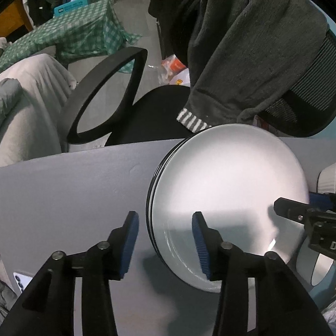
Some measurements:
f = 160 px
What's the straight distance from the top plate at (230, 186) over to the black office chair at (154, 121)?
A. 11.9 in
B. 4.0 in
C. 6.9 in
A. 11.9 in
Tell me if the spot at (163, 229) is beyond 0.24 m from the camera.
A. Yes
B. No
B. No
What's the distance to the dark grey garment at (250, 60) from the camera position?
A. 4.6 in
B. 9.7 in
B. 9.7 in
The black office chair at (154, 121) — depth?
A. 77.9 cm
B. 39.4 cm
B. 39.4 cm
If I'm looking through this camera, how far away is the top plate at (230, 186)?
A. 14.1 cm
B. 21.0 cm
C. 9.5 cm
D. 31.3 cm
A. 14.1 cm
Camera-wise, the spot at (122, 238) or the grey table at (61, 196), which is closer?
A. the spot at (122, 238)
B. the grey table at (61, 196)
A. the spot at (122, 238)
